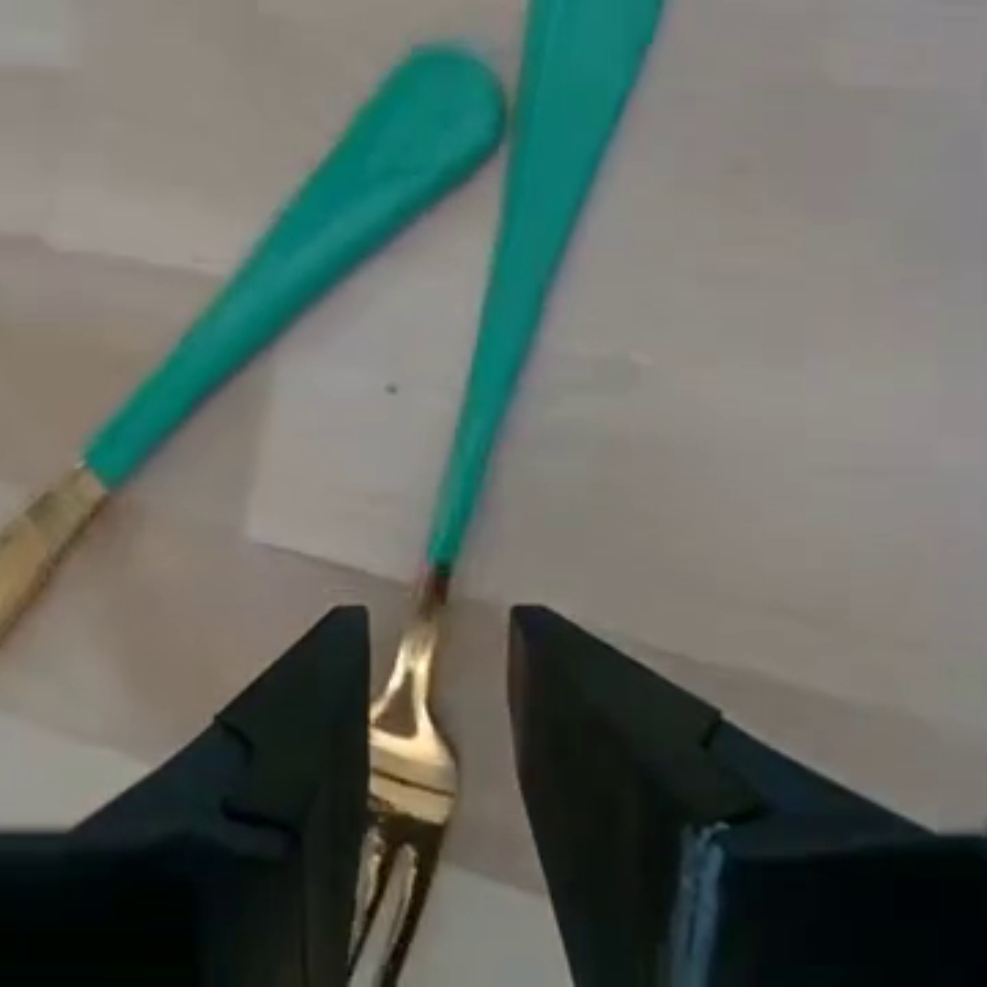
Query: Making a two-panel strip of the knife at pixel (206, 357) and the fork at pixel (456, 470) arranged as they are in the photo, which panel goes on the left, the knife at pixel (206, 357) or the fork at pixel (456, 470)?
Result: The knife
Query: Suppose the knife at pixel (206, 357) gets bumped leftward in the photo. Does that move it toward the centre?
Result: No
